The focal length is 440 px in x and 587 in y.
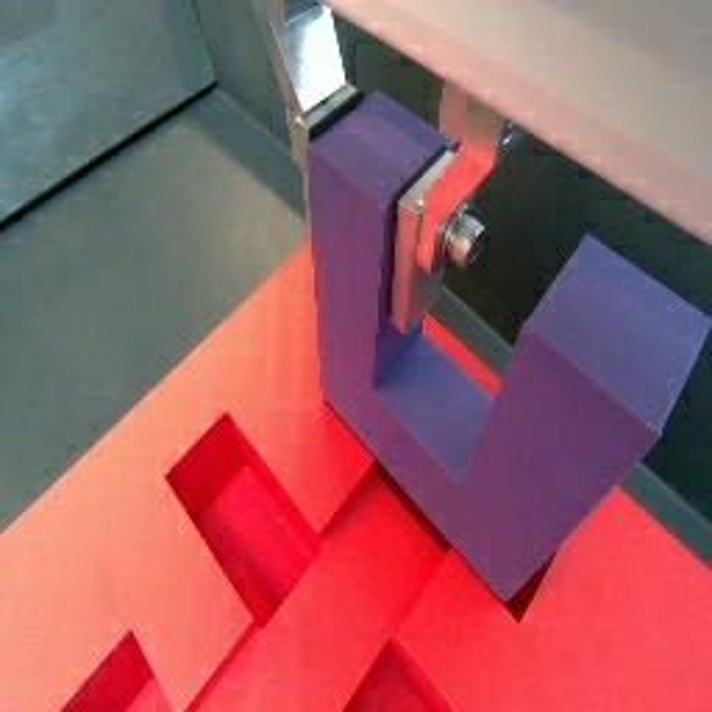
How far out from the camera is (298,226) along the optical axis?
32.6cm

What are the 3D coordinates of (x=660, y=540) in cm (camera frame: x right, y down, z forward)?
(12.6, 5.6, 17.3)

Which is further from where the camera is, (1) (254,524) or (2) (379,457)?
(1) (254,524)

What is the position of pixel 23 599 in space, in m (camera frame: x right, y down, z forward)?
(-0.125, 0.071, 0.166)

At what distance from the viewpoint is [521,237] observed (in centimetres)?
25.3

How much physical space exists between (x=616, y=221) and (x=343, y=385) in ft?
0.506

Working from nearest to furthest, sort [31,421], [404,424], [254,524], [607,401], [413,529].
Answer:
[607,401] < [404,424] < [413,529] < [254,524] < [31,421]

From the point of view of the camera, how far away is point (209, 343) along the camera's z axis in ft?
0.711

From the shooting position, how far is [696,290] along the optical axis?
0.204 meters

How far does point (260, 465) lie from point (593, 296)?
152mm

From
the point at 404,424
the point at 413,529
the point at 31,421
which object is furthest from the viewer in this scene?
the point at 31,421

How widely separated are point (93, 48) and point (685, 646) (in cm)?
47.2

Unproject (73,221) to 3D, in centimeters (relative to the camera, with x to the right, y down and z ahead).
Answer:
(-21.2, -7.8, 33.2)

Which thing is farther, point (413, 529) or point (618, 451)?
point (413, 529)

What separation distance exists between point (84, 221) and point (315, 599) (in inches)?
11.39

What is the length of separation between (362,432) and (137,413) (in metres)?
0.105

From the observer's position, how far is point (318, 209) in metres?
0.138

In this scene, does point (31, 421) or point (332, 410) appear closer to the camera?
point (332, 410)

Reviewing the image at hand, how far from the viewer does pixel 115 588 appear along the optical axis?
0.168 metres

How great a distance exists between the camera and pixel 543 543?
0.131 metres

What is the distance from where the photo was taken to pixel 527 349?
0.333 ft

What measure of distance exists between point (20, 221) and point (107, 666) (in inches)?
11.39

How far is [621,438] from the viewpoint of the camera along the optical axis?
92 millimetres
